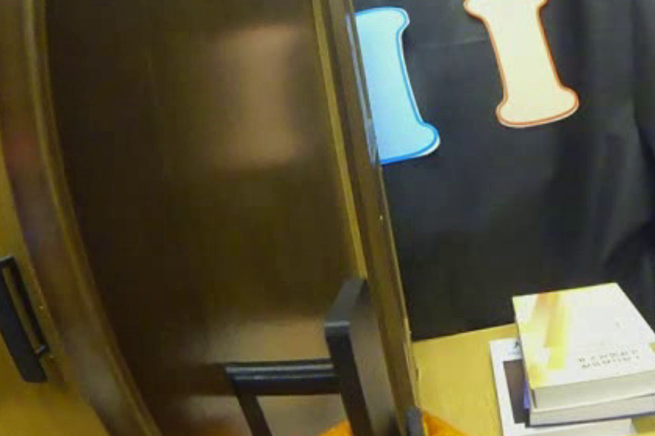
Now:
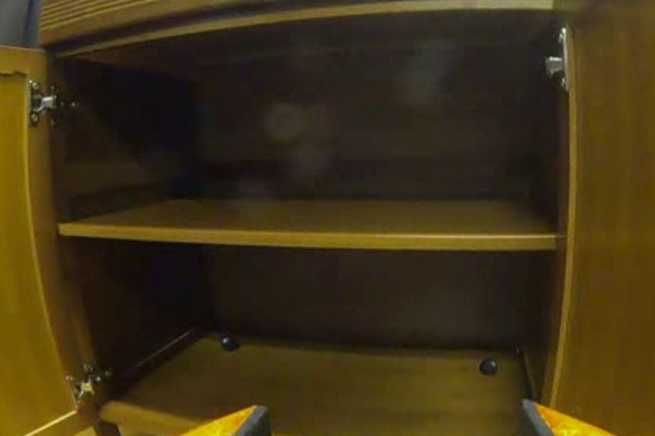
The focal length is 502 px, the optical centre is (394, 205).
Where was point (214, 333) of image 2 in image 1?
hidden
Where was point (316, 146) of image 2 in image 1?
hidden
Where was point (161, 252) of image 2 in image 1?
hidden
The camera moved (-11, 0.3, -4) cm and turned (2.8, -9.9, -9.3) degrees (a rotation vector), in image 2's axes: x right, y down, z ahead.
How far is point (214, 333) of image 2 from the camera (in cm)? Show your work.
In image 1: hidden, so can't triangulate
Estimated depth ≈ 78.8 cm
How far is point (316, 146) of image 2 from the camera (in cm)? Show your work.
In image 1: hidden, so can't triangulate
Estimated depth ≈ 69.3 cm
